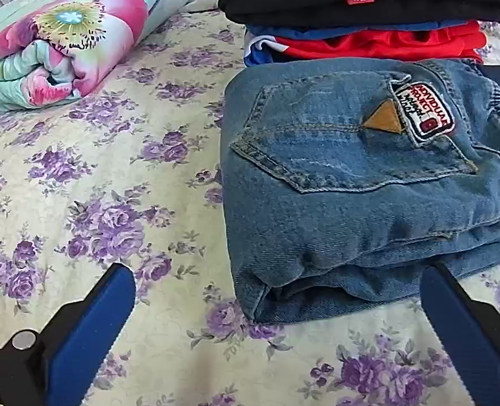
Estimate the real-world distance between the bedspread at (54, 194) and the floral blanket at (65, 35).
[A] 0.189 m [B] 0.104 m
A
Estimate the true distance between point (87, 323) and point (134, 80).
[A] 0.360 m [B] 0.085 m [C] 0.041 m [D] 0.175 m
A
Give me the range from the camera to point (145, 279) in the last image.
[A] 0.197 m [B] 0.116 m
A
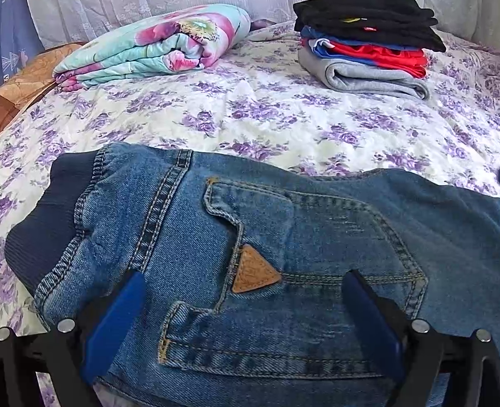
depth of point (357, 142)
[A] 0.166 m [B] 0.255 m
B
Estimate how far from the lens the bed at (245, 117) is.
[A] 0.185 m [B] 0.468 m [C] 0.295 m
C
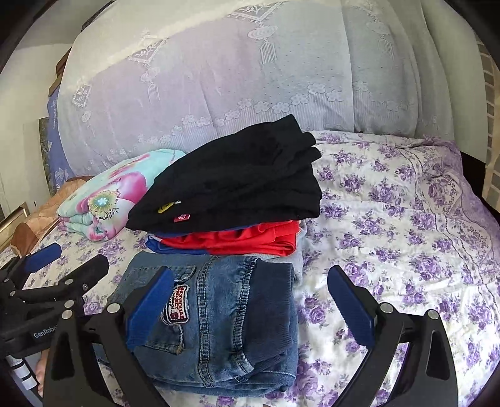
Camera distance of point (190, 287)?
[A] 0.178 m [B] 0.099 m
A
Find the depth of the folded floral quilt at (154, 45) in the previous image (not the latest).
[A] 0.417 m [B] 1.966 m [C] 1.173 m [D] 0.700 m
A
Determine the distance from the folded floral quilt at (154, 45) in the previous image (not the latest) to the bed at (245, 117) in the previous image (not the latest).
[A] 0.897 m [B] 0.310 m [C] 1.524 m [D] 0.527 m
B
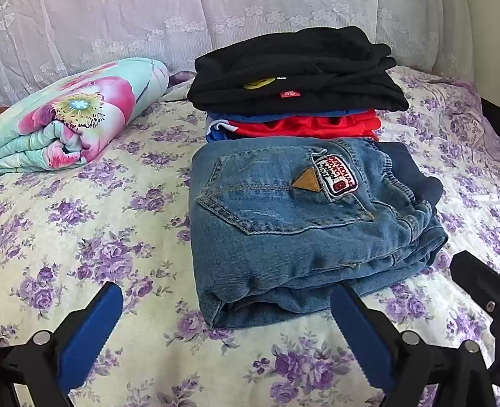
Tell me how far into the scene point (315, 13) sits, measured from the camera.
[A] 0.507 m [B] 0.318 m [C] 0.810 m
A
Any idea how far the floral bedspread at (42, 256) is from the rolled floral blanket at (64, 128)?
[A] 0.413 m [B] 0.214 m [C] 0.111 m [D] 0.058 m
B
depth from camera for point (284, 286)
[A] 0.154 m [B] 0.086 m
A
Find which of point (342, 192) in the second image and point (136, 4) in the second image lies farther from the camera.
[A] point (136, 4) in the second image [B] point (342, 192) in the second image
A
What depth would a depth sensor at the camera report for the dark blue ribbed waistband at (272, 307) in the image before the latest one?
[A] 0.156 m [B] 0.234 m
A
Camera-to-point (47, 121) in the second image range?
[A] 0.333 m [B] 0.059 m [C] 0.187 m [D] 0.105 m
A
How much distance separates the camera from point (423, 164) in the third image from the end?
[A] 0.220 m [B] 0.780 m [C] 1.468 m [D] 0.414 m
A
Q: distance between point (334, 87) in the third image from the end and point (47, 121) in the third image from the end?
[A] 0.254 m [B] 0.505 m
B
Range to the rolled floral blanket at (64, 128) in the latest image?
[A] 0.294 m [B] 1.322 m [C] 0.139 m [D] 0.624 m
A
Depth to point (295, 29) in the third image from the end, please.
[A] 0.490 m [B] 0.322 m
A
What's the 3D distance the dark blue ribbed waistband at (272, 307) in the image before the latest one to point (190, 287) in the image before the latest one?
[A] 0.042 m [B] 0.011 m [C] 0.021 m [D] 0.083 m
D
